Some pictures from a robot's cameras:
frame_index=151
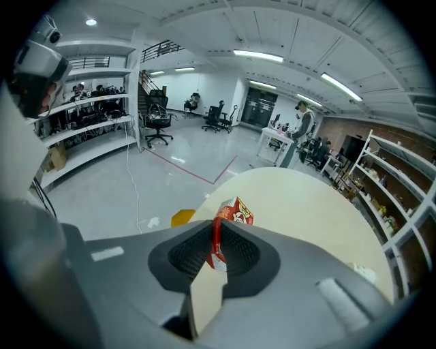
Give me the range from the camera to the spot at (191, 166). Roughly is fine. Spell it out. five feet
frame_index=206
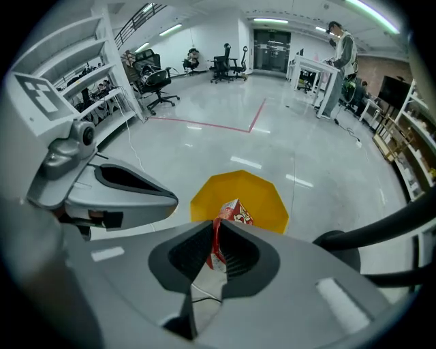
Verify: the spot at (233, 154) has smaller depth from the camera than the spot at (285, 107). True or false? true
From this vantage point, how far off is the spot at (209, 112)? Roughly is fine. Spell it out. four feet
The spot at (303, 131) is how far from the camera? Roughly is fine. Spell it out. three feet
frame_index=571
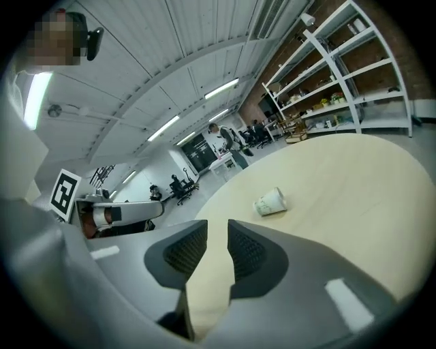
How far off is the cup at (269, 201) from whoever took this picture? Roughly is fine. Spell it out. one foot
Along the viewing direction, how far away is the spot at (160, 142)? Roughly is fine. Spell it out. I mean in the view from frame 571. fifteen feet
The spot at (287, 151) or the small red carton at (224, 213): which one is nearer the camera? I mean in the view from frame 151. the small red carton at (224, 213)
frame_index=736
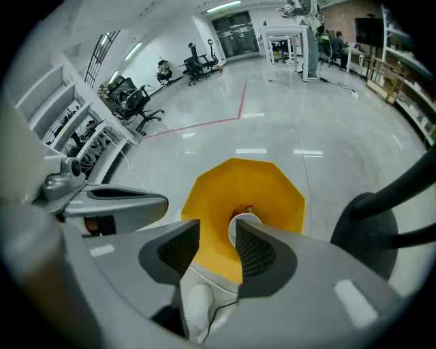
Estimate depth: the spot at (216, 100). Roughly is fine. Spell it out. four feet
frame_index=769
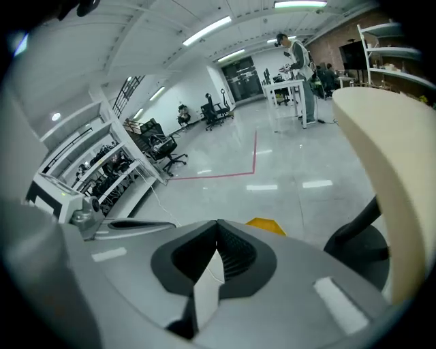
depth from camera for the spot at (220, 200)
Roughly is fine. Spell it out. three feet
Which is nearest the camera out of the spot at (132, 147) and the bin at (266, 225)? the bin at (266, 225)
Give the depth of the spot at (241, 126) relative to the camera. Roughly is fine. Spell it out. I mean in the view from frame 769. eight feet
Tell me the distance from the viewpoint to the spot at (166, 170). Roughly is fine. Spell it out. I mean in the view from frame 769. seven feet
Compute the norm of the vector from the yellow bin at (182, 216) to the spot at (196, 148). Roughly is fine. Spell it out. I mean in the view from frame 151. six feet
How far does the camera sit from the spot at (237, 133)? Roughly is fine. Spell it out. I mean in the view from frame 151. fourteen feet
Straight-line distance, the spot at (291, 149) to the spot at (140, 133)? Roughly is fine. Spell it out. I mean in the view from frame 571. thirteen feet
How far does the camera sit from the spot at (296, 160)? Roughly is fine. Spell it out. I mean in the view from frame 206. two feet
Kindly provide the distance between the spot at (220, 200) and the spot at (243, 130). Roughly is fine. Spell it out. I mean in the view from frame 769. six feet
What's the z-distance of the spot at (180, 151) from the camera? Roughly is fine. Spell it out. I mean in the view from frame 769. ten feet
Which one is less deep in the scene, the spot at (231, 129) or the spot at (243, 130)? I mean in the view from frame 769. the spot at (243, 130)
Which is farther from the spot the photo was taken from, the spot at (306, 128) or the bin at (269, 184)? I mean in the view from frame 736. the spot at (306, 128)
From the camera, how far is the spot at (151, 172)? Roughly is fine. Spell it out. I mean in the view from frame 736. three feet
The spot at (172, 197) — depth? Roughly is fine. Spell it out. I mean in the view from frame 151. three feet
